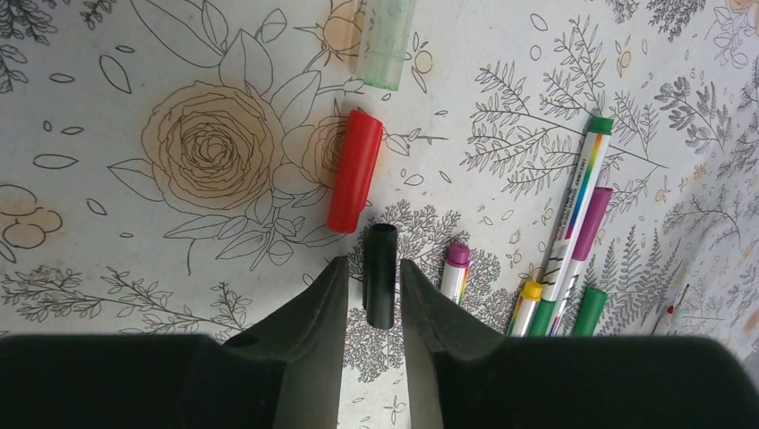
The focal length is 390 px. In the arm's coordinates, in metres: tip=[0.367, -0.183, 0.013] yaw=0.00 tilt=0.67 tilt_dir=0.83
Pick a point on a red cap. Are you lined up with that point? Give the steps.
Red cap: pixel (359, 154)
Spot straight below the gripper: (374, 265)
Offset right in the image ≈ -0.007 m
Offset up in the image ≈ 0.045 m
Image right, in the arm's axes = (cos(yaw), sin(yaw)) = (cos(0.00), sin(0.00)) = (1.000, 0.000)
Image up, in the arm's axes = (-sin(yaw), cos(yaw)) = (0.000, 1.000)
Move = offset right · image right + offset up · image up = -0.007 · (1.000, 0.000) + 0.045 · (0.000, 1.000) = (-0.007, 0.045) m
New position = tip + move = (0.367, -0.183) + (-0.007, 0.045) = (0.360, -0.138) m
Length of the move = √((-0.007)² + 0.045²) = 0.046 m
Lined up (within 0.02 m)? 0.046 ≥ 0.02, so no
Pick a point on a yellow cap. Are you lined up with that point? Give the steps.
Yellow cap: pixel (531, 292)
Spot straight below the gripper: (374, 265)
Offset right in the image ≈ 0.093 m
Offset up in the image ≈ -0.041 m
Image right, in the arm's axes = (cos(yaw), sin(yaw)) = (cos(0.00), sin(0.00)) = (1.000, 0.000)
Image up, in the arm's axes = (-sin(yaw), cos(yaw)) = (0.000, 1.000)
Move = offset right · image right + offset up · image up = 0.093 · (1.000, 0.000) + (-0.041) · (0.000, 1.000) = (0.093, -0.041) m
New position = tip + move = (0.367, -0.183) + (0.093, -0.041) = (0.460, -0.224) m
Length of the move = √(0.093² + (-0.041)²) = 0.102 m
Lined up (within 0.02 m)? 0.102 ≥ 0.02, so no
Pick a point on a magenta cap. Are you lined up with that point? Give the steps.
Magenta cap: pixel (601, 192)
Spot straight below the gripper: (374, 265)
Offset right in the image ≈ 0.132 m
Offset up in the image ≈ 0.010 m
Image right, in the arm's axes = (cos(yaw), sin(yaw)) = (cos(0.00), sin(0.00)) = (1.000, 0.000)
Image up, in the arm's axes = (-sin(yaw), cos(yaw)) = (0.000, 1.000)
Move = offset right · image right + offset up · image up = 0.132 · (1.000, 0.000) + 0.010 · (0.000, 1.000) = (0.132, 0.010) m
New position = tip + move = (0.367, -0.183) + (0.132, 0.010) = (0.499, -0.173) m
Length of the move = √(0.132² + 0.010²) = 0.132 m
Lined up (within 0.02 m)? 0.132 ≥ 0.02, so no
